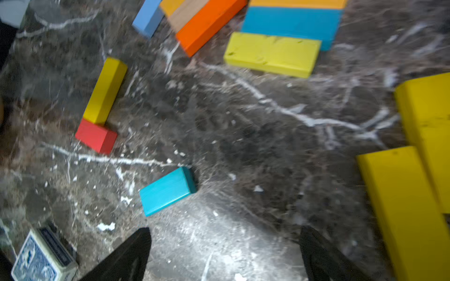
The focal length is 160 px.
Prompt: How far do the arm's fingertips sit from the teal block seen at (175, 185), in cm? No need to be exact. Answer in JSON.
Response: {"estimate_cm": 9}

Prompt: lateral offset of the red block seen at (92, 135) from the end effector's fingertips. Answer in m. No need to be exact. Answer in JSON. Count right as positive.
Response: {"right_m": -0.18}

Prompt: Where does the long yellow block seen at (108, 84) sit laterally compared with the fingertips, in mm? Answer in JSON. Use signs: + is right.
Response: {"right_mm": -164}

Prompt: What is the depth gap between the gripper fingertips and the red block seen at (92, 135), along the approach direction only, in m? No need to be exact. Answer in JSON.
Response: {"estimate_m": 0.13}

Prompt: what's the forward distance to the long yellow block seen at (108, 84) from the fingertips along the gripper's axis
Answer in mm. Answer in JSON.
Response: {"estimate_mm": 172}

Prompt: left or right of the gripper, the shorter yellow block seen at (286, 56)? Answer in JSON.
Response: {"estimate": "right"}

